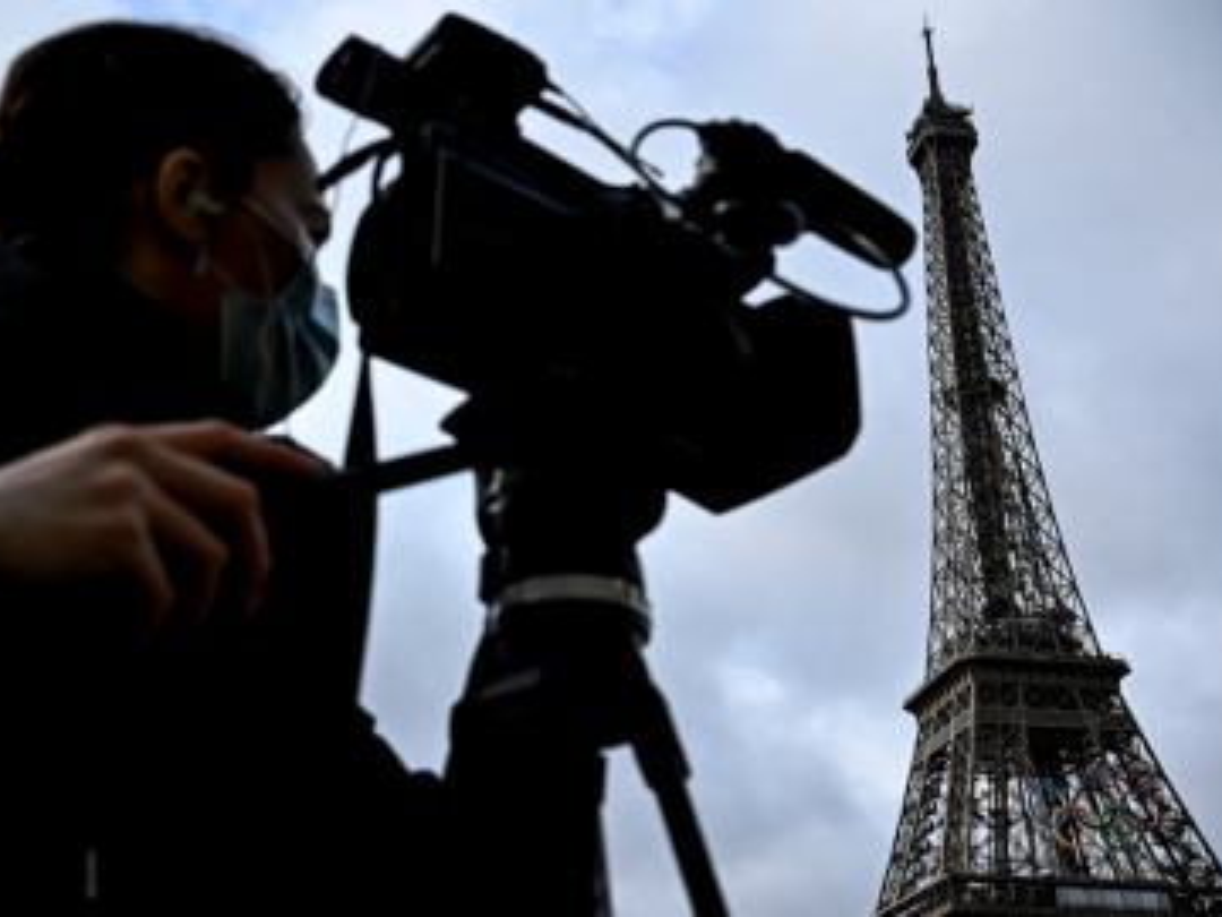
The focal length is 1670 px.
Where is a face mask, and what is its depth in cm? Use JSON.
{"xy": [273, 331], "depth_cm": 97.2}
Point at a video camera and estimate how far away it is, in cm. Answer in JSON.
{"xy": [602, 273], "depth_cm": 92.7}
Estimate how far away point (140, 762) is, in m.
0.765
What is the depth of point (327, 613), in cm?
84.9
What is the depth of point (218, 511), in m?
0.671
